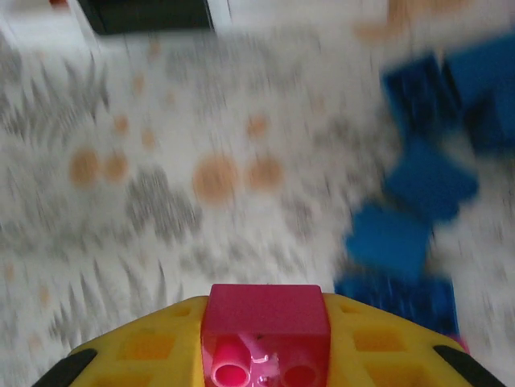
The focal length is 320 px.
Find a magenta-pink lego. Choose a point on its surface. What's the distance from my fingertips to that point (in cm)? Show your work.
Where the fingertips would meet: pixel (263, 313), depth ~ 9.3 cm
Magenta-pink lego: pixel (265, 334), depth ~ 7.3 cm
Forward = object depth - fingertip depth = 7.3 - 9.3 = -2.0 cm
Right of the fingertips ~ 0.0 cm
Down from the fingertips ~ -0.3 cm
Distance = sqrt(forward**2 + right**2 + down**2) = sqrt((-2.0)**2 + 0.0**2 + (-0.3)**2) = 2.0 cm
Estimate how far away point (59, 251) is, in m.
0.30
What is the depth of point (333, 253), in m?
0.21
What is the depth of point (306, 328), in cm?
7.2
